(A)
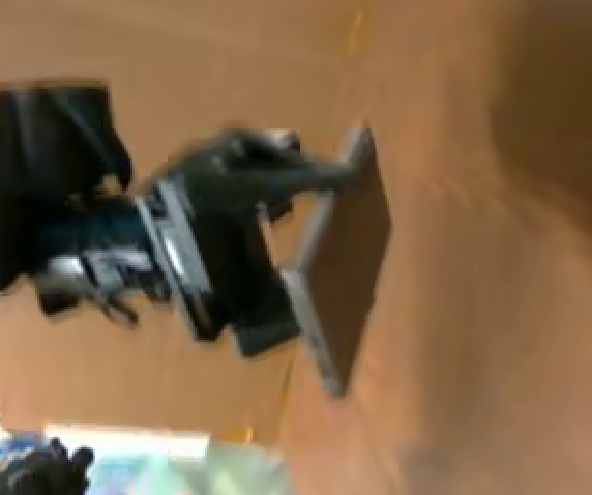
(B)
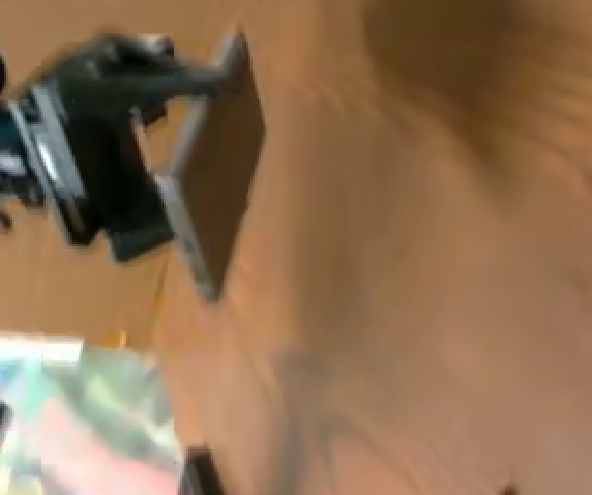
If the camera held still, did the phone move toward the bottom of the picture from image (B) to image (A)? yes
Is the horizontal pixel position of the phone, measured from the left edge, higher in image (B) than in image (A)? no
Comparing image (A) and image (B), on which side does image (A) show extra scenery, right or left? left
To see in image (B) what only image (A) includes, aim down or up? up
